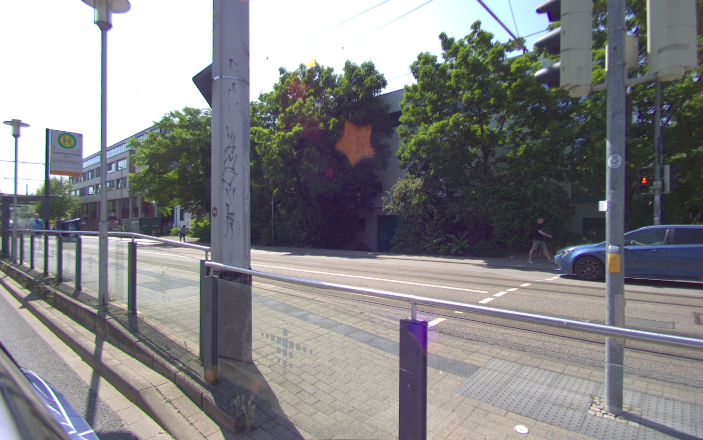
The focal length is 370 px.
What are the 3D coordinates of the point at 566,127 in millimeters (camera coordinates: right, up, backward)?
(7965, 3205, -13215)

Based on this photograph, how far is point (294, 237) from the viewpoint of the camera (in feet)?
79.9

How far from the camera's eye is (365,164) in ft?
83.4

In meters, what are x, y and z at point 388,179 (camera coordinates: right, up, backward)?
(3.13, 2.82, -26.90)

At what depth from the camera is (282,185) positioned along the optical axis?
2291 centimetres

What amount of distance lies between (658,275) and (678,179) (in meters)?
5.04

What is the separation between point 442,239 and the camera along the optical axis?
17.3 m

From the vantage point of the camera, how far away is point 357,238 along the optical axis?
26.8 metres

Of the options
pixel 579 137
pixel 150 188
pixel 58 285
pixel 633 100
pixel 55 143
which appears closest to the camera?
pixel 633 100

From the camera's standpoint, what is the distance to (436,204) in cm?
1819

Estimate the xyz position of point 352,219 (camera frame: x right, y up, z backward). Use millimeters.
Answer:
(448, -18, -25967)

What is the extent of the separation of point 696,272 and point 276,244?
70.7 ft

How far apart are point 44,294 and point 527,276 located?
1147 centimetres

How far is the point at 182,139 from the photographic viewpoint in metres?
28.5

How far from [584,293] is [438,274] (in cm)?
350

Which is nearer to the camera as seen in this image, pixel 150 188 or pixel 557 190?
pixel 557 190

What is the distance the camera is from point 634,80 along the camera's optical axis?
8.31ft

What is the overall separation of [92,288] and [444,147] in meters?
13.0

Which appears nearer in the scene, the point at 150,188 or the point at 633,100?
the point at 633,100

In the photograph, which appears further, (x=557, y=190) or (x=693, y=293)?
(x=557, y=190)

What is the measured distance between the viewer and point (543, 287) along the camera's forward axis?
764 centimetres

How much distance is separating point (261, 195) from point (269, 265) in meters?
16.0

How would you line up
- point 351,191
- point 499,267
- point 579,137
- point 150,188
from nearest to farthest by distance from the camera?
1. point 499,267
2. point 579,137
3. point 351,191
4. point 150,188
